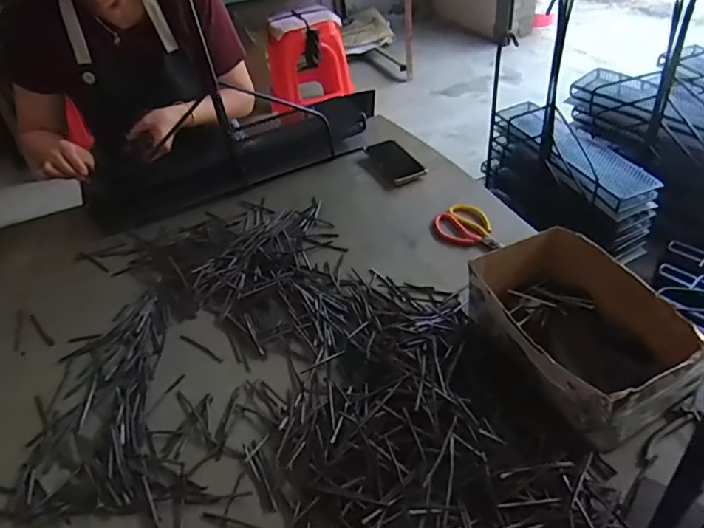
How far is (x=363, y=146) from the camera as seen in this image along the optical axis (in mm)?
1193

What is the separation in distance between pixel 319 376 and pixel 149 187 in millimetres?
644

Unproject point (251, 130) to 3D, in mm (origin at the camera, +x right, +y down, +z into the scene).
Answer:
(-280, -375, 1438)

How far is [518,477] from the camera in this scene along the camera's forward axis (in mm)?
572

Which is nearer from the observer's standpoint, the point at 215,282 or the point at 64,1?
the point at 215,282

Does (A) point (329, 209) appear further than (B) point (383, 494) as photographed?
Yes

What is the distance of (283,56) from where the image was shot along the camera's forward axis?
240.8 centimetres

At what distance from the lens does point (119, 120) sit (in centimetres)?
116.1

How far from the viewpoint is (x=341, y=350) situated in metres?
0.79

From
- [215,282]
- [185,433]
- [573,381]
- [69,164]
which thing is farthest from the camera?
[69,164]

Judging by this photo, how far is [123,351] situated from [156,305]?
0.11 m

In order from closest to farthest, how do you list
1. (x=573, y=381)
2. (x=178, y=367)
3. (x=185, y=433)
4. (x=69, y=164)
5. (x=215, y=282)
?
1. (x=573, y=381)
2. (x=185, y=433)
3. (x=178, y=367)
4. (x=215, y=282)
5. (x=69, y=164)

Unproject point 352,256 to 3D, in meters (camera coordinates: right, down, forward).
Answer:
(0.001, -0.014, 0.946)

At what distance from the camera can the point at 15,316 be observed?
90.9 cm

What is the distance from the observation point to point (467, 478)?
1.909 feet

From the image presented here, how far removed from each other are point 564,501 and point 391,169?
0.75 m

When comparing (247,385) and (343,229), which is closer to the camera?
(247,385)

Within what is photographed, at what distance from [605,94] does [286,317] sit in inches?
59.56

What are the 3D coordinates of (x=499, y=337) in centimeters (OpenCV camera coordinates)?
(21.0, 10.4, 71.6)

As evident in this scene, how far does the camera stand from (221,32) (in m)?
1.15

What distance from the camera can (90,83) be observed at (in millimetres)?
1118

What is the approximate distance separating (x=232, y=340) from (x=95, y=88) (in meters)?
0.68

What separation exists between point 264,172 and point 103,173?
0.34 metres
